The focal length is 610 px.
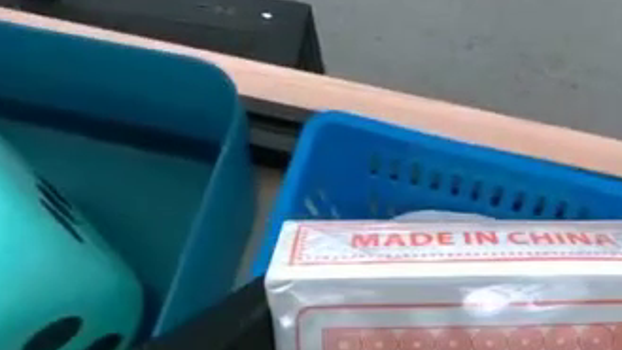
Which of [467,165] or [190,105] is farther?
[190,105]

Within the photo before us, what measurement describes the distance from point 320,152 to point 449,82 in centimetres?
106.5

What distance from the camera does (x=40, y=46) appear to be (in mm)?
208

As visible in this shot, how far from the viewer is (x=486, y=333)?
8.8 cm

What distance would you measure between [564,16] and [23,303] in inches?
50.55

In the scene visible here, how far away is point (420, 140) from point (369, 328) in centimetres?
10.2

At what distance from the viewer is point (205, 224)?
178mm

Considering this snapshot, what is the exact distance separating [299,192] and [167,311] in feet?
0.161

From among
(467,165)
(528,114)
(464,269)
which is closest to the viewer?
(464,269)

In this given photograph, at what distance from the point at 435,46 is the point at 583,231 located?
120.2cm

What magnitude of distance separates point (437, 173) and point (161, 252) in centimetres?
11.3

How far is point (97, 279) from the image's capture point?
7.31 inches

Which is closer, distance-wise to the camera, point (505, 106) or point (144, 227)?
point (144, 227)

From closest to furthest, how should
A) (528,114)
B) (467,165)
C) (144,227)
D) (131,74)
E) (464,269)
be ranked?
(464,269), (467,165), (131,74), (144,227), (528,114)

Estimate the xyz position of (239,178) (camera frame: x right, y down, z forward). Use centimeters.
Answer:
(-2.2, 0.1, 20.4)

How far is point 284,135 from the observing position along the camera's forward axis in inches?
9.59

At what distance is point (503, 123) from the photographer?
24.7 centimetres

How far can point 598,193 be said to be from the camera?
17.1 centimetres

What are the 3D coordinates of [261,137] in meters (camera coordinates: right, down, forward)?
(-0.018, -0.014, 0.243)

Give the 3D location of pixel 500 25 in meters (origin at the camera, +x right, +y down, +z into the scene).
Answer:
(0.395, -0.313, 1.246)

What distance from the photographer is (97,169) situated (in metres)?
0.260

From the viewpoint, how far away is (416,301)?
0.087 meters

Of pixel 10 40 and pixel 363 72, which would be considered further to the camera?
pixel 363 72
